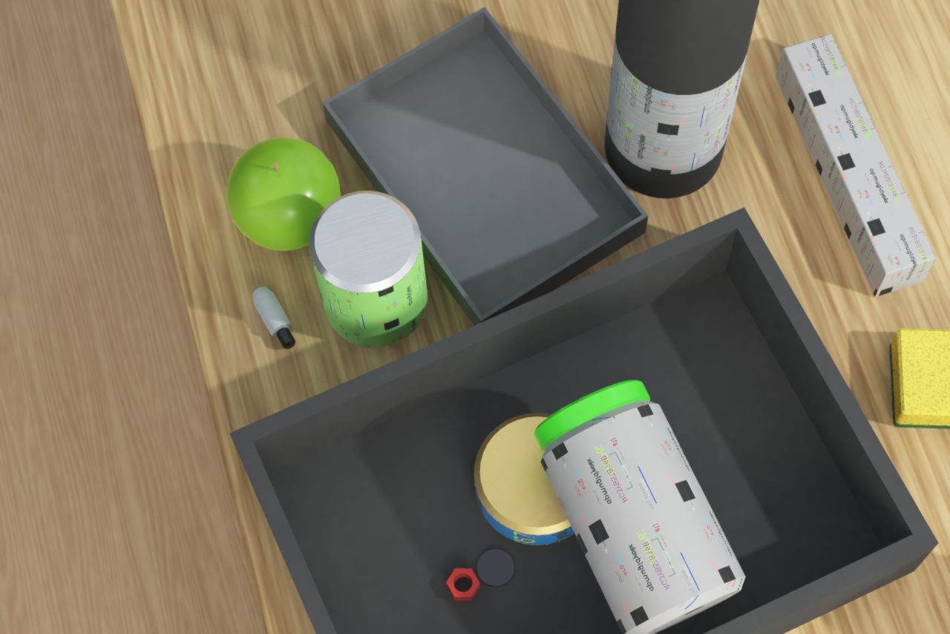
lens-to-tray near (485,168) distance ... 1.31 metres
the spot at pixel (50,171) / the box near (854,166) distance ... 1.11 metres
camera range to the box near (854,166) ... 1.26 metres
